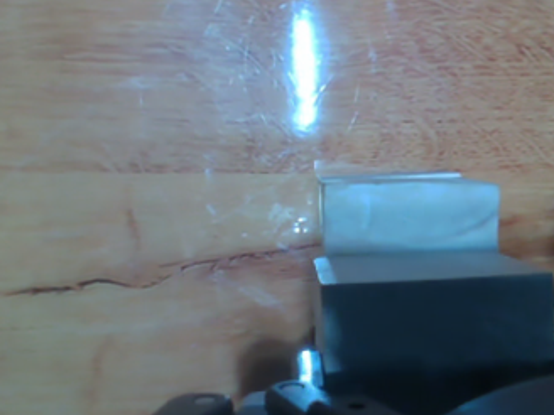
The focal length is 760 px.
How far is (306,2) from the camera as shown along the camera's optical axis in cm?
36.2

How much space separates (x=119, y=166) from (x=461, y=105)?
0.168m

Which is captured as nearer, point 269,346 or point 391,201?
point 391,201

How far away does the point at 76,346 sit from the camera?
0.377 m

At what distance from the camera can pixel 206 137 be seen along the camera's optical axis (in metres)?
0.368

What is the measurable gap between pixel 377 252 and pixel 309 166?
0.124 m

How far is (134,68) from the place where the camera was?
14.44 inches

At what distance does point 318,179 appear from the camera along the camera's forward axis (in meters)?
0.368

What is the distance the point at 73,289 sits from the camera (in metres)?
0.375

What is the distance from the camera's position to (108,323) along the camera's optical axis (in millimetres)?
376

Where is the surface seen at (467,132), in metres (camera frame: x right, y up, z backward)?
(0.091, 0.036, -0.364)

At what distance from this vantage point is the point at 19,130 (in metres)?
0.371

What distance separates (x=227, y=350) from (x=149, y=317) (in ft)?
0.134

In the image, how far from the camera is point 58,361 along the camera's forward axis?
37.8 cm

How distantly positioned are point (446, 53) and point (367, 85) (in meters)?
0.041

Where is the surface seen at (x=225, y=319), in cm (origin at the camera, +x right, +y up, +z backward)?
(-2.5, -5.5, -37.4)

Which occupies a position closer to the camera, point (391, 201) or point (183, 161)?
point (391, 201)

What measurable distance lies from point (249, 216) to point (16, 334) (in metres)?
0.127

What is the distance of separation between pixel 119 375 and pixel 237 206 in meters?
0.101

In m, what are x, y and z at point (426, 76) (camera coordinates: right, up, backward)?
(0.072, 0.063, -0.362)
